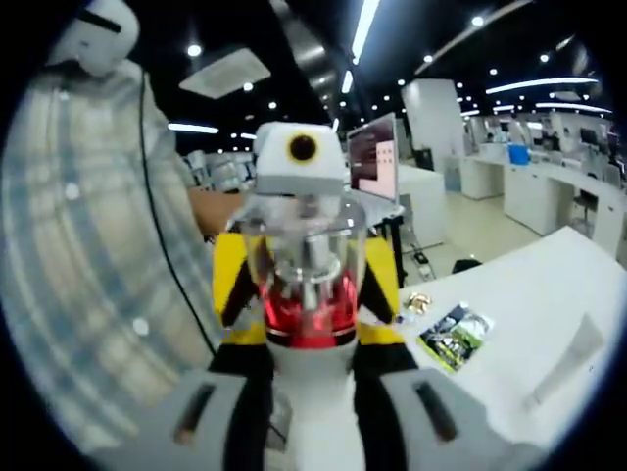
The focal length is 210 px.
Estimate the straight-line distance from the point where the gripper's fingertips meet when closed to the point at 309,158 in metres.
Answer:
0.122

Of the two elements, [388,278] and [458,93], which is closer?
[388,278]

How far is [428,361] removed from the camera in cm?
27.4

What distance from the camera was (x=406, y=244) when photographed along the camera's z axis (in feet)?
6.502

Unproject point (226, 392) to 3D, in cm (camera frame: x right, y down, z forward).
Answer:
(-2.8, 5.1, 4.7)

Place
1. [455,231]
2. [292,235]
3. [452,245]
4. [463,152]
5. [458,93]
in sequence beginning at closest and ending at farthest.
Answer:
[292,235] → [452,245] → [455,231] → [463,152] → [458,93]

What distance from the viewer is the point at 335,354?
3.05 inches

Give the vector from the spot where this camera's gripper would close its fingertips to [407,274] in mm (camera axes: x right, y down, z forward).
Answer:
(785, 287, 1476)

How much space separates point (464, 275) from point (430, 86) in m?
4.581

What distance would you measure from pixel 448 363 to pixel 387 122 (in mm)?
537

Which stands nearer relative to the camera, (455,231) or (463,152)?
(455,231)

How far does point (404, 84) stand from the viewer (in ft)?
11.492

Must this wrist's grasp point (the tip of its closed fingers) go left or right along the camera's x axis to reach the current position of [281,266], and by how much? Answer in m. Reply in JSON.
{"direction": "left", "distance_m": 0.023}

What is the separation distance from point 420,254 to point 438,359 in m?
1.727

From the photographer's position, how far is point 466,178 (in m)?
2.687

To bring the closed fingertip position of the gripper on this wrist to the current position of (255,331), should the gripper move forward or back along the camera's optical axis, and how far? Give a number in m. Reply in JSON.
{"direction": "back", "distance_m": 0.030}

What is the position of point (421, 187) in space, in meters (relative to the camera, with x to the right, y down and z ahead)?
(0.985, -0.422, 1.657)

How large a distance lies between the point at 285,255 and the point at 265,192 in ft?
0.382

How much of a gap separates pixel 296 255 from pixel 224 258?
41mm

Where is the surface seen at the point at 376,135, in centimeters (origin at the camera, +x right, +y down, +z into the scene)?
(17.3, -27.0, 50.0)

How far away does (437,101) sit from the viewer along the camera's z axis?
10.013 ft

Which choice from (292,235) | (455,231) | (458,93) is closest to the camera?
(292,235)

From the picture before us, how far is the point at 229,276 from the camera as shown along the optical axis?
82mm

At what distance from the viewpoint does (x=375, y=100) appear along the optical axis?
4.353m

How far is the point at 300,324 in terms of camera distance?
74 millimetres

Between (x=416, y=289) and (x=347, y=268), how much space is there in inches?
18.91

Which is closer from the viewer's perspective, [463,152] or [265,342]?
[265,342]
